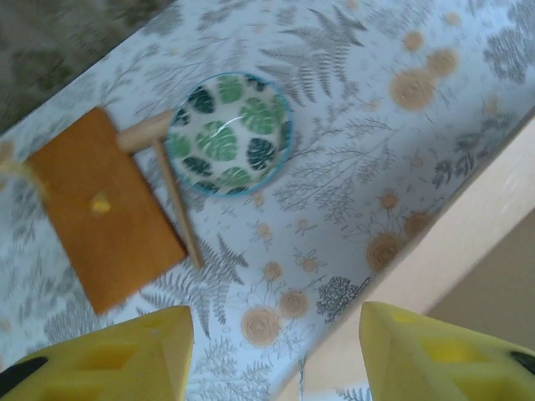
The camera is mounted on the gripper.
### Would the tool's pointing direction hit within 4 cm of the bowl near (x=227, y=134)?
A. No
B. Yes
A

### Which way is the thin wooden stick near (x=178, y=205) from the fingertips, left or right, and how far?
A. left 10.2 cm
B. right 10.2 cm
A

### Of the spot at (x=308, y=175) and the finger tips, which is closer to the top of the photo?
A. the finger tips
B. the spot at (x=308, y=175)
B

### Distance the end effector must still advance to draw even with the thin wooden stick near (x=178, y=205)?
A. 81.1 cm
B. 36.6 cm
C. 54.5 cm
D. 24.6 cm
D

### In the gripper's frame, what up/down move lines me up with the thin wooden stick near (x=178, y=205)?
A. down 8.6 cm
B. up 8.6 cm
A

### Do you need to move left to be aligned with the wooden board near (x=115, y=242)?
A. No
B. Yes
B

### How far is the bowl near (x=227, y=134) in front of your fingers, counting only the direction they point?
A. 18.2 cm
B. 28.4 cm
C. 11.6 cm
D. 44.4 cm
B

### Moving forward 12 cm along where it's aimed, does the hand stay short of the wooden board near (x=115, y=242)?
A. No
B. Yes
B

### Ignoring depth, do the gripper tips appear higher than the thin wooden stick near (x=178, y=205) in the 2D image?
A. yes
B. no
B

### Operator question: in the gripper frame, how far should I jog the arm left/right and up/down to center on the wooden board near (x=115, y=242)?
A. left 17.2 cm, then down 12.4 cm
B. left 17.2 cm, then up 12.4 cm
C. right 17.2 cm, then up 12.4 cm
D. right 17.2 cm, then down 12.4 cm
A

